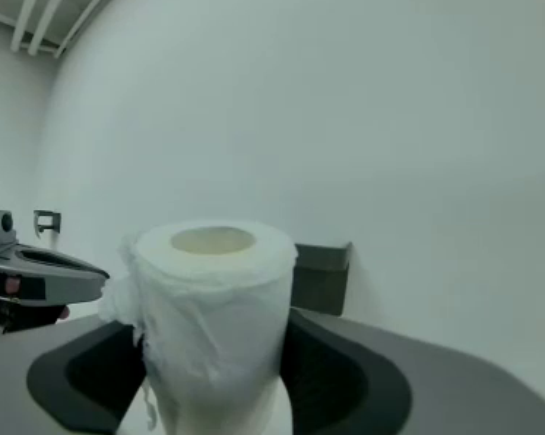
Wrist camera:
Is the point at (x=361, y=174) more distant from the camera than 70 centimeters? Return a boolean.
false
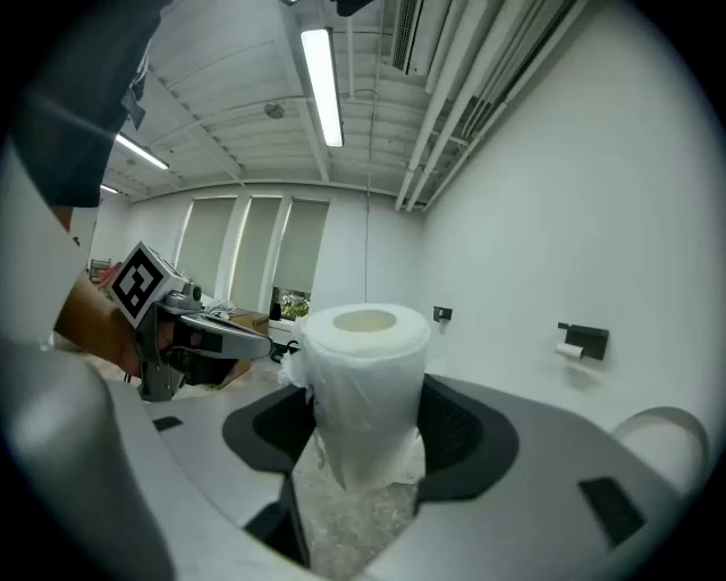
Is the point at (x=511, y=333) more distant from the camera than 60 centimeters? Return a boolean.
true
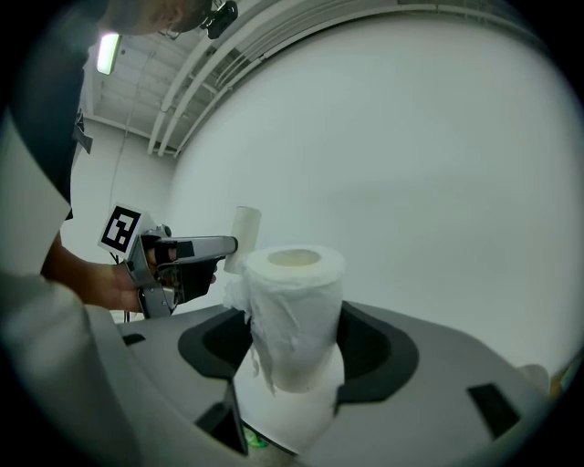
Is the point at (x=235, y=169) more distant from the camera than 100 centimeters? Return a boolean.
false
